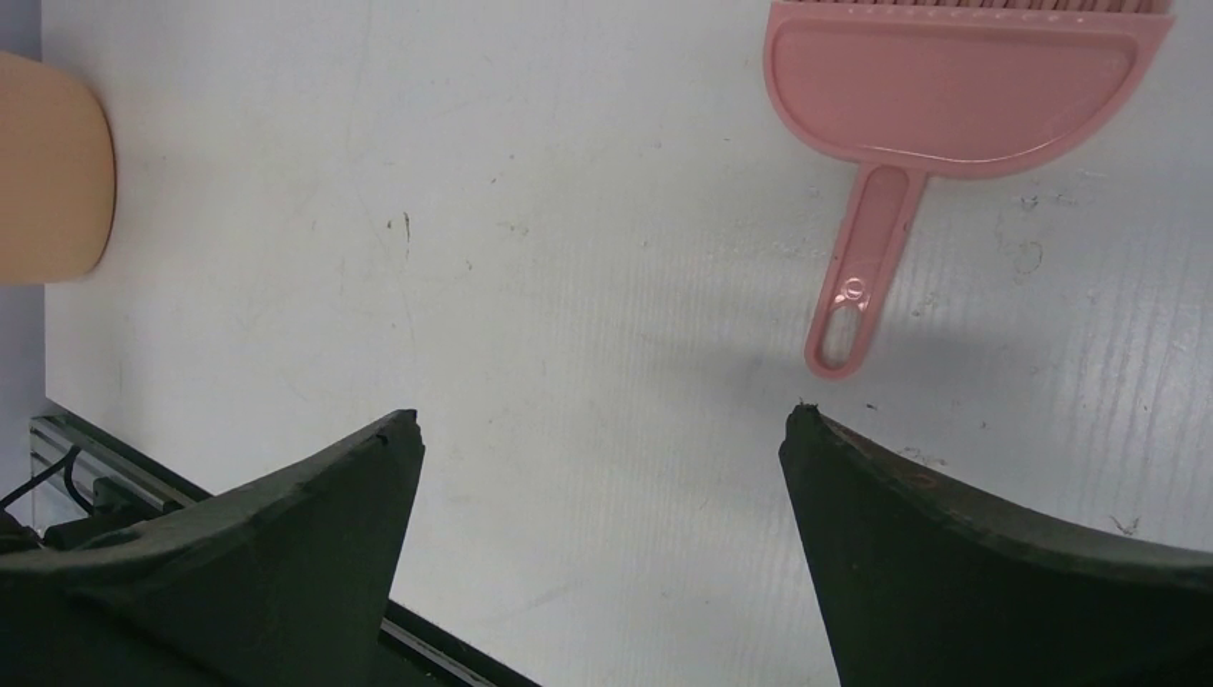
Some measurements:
[INFO] width of the brush handle in scene: 0.022 meters.
[INFO] the brush handle estimated length: 0.080 meters.
[INFO] the pink dustpan depth from viewpoint: 0.212 meters.
